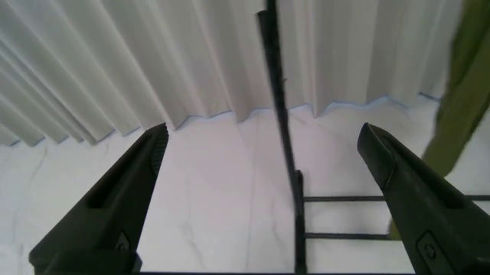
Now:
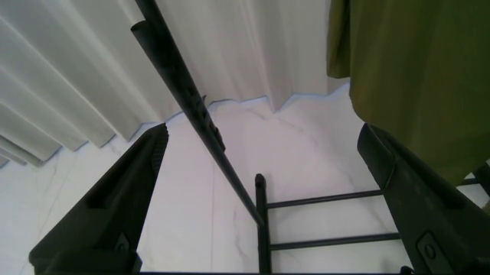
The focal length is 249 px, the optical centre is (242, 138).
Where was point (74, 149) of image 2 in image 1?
[125, 134]
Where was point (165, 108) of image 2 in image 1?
[213, 105]
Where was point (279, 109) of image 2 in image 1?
[319, 116]
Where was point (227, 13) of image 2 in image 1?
[286, 24]
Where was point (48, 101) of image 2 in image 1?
[116, 86]
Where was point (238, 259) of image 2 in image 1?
[274, 243]
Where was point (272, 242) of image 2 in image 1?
[307, 232]
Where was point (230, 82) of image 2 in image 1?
hidden
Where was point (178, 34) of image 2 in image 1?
[239, 39]
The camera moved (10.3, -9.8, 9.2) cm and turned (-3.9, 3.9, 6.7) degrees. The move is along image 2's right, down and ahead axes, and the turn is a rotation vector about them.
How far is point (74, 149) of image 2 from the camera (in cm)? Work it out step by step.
In image 1: (125, 134)
Lens distortion: small
Without the rotation = (125, 134) rotated by (3.9, -3.9, -6.7) degrees = (103, 132)
Disparity in x = 103 - 74 = 29 px
Pixels from centre = 103 - 242 = -139 px
Depth = (focal length * move right - pixels from centre * move ahead) / disparity = (249 * 10.3 - (-139) * 9.2) / 29 = (2564.7 - (-1278.8)) / 29 = 3843.5 / 29 = 132.5 cm
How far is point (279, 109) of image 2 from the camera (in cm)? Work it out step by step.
In image 1: (319, 116)
Lens distortion: small
Without the rotation = (319, 116) rotated by (3.9, -3.9, -6.7) degrees = (297, 92)
Disparity in x = 297 - 279 = 18 px
Pixels from centre = 297 - 242 = 55 px
Depth = (focal length * move right - pixels from centre * move ahead) / disparity = (249 * 10.3 - 55 * 9.2) / 18 = (2564.7 - 506) / 18 = 2058.7 / 18 = 114.4 cm
